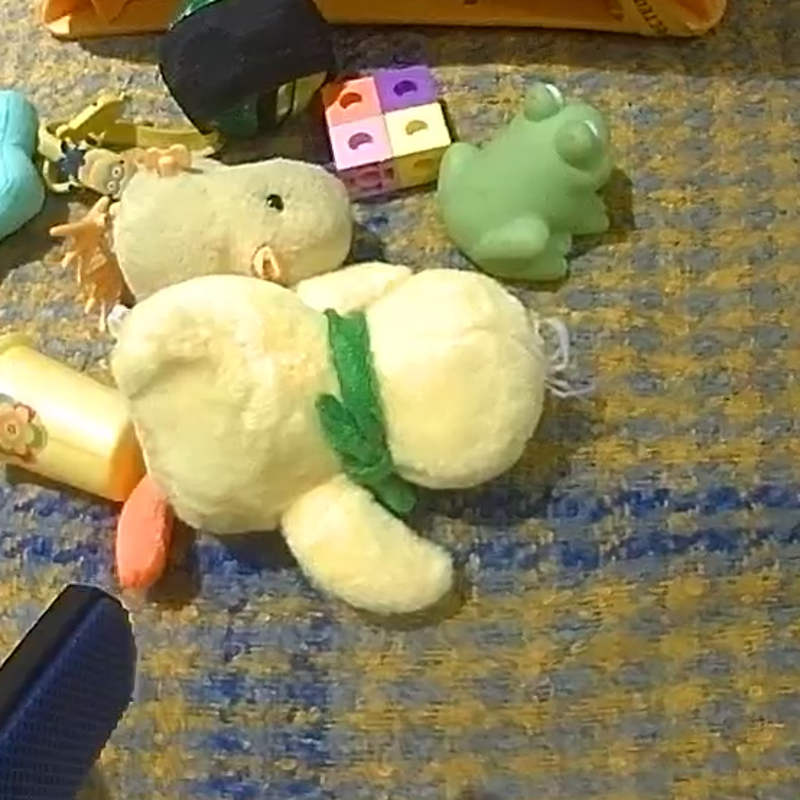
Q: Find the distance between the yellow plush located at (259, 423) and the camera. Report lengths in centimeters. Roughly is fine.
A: 21 centimeters
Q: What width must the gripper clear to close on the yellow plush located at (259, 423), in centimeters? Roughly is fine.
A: 10 centimeters
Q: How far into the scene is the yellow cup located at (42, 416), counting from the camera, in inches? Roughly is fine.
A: 9 inches
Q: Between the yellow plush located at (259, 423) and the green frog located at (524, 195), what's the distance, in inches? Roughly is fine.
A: 4 inches
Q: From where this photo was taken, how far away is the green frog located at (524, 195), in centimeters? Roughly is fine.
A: 27 centimeters
